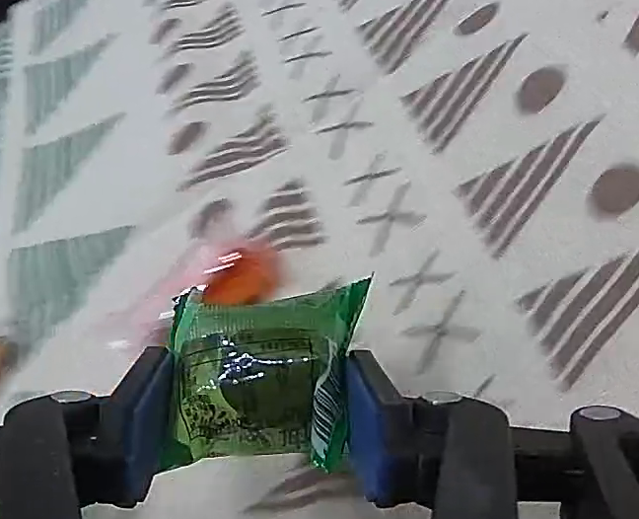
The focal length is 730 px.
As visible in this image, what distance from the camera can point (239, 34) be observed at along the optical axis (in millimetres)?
316

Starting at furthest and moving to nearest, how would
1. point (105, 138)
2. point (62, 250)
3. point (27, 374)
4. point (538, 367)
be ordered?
point (105, 138) > point (62, 250) > point (27, 374) > point (538, 367)

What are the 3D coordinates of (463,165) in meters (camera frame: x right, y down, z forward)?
(0.043, -0.027, 0.213)

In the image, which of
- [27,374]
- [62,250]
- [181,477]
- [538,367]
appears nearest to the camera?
[538,367]

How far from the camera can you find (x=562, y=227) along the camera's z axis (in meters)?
0.183

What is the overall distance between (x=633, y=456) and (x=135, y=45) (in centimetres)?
33.8

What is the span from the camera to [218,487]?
199mm

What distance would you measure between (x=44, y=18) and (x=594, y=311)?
0.435 m

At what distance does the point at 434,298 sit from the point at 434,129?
0.059 metres

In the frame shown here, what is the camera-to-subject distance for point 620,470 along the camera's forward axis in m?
0.078

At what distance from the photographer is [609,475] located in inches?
3.04

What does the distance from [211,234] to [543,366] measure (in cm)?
13.3

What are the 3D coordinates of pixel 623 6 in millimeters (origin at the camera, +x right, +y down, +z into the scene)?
(95, -75, 204)

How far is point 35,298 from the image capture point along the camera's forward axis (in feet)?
0.971

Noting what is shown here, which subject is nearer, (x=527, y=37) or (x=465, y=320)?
(x=465, y=320)

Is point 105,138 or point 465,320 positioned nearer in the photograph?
point 465,320

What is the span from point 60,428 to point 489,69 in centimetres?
18.2

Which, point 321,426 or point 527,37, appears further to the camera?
point 527,37

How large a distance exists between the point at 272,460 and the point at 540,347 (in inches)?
3.02

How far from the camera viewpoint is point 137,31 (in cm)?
37.2

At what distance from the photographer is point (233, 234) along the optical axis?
0.828ft

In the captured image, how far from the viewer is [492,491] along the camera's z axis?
0.076 m

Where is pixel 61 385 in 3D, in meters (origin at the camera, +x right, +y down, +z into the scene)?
(-0.094, 0.048, 0.258)
